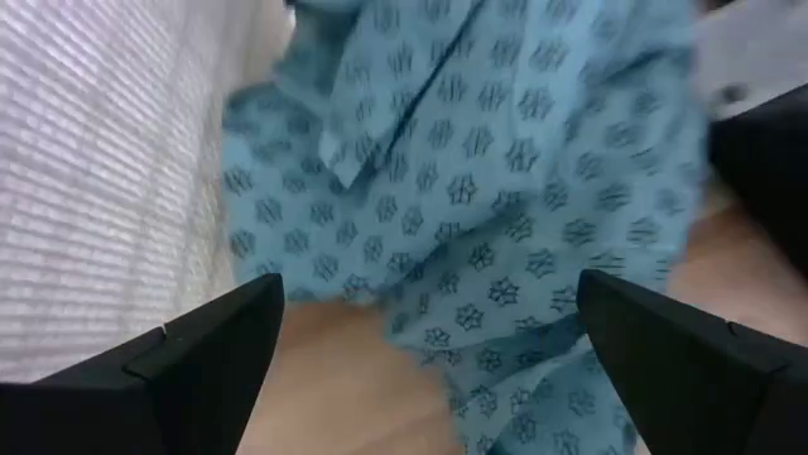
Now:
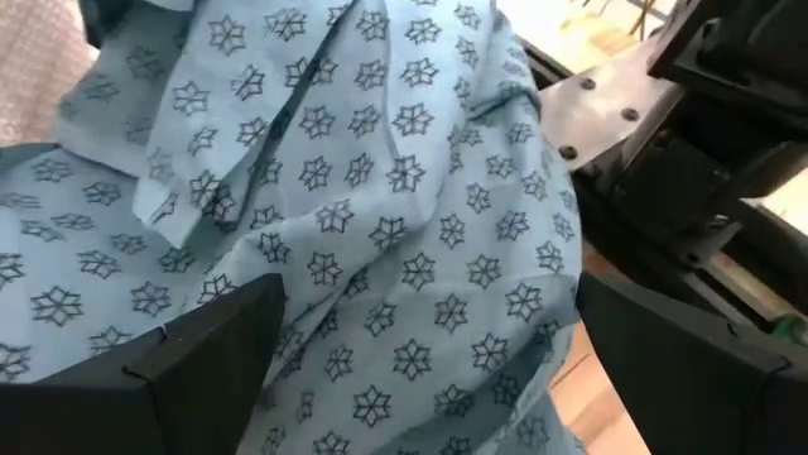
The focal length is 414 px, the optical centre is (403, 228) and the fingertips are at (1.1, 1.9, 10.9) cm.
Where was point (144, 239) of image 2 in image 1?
[322, 167]
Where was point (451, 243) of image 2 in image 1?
[553, 205]
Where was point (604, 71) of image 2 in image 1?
out of view
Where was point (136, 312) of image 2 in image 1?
[312, 221]
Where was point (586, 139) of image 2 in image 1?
[769, 74]
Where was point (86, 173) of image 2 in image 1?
[290, 110]
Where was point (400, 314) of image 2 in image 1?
[499, 257]
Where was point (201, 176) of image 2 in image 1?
[363, 136]
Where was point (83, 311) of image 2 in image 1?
[282, 216]
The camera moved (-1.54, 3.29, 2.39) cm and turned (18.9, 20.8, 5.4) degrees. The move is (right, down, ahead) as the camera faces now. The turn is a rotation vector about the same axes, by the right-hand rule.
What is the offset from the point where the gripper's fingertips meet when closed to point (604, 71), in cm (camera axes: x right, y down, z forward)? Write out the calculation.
Same point in image 1: out of view, so can't triangulate
Depth by eye: about 25.2 cm
Right of the camera: about 12.4 cm
Down from the camera: about -9.7 cm
From the fingertips = (right, down, depth) - fingertips = (12.4, -9.7, 25.2) - (1.1, 1.9, 10.9) = (11.3, -11.6, 14.3) cm
Is that point where the fingertips would close? no
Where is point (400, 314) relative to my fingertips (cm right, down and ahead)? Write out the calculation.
Same point in image 1: (499, 257)
Lens distortion: small
Corrected for the turn = (499, 257) rotated by (-18.9, -20.8, -5.4) degrees = (356, 400)
Disparity in y = 400 - 314 = 86 px
Pixels from centre = 400 - 228 = 172 px
Depth = (focal length * move down - pixels from centre * move ahead) / disparity = (414 * 3.29 - 172 * 2.39) / 86 = (1362.06 - 411.08) / 86 = 950.98 / 86 = 11.1 cm
Right of the camera = (x - centre x) * depth / focal length = (400 - 403) * 11.1 / 414 = -0.1 cm
Down from the camera = (y - centre y) * depth / focal length = (314 - 228) * 11.1 / 414 = 2.3 cm
From the fingertips = (right, down, depth) - fingertips = (-0.1, 2.3, 11.1) - (1.1, 1.9, 10.9) = (-1.2, 0.4, 0.2) cm
Is that point where the fingertips would close? yes
